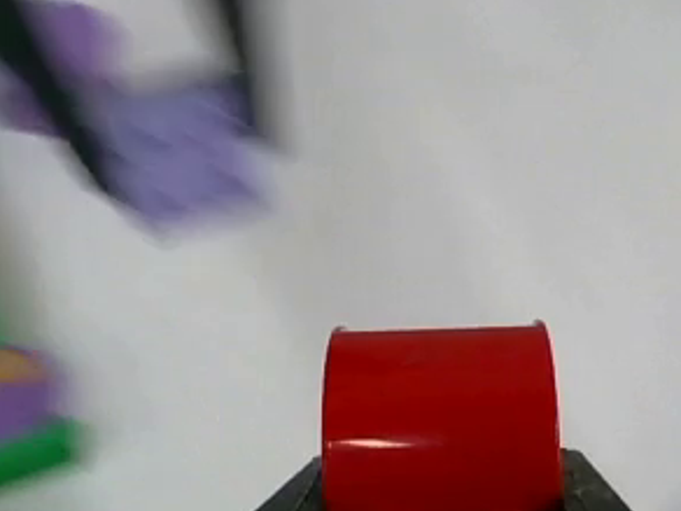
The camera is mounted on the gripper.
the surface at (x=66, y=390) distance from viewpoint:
40.9cm
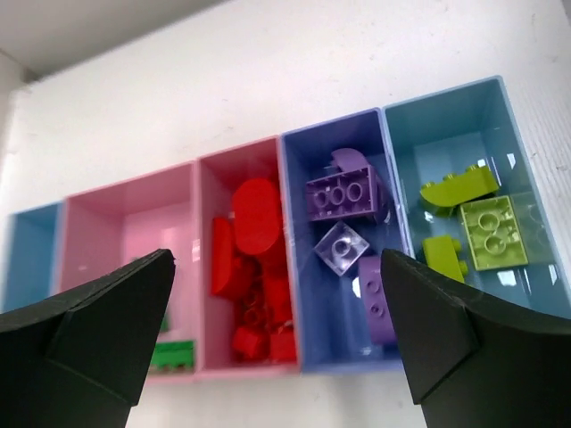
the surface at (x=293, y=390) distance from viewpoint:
28.2cm
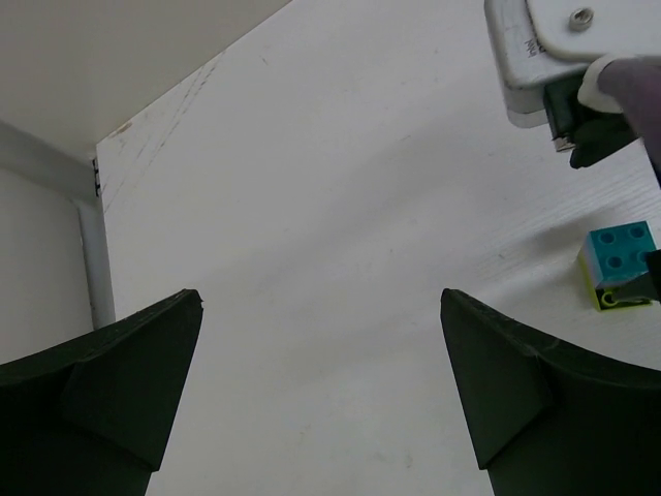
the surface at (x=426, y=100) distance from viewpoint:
39.5cm
